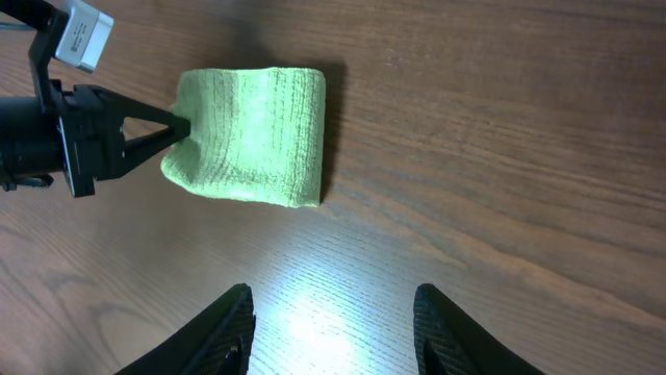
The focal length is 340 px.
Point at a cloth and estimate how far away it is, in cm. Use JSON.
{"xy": [246, 157], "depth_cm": 29.8}
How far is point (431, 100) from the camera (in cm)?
27.1
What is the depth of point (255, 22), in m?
0.343
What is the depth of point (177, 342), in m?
0.063
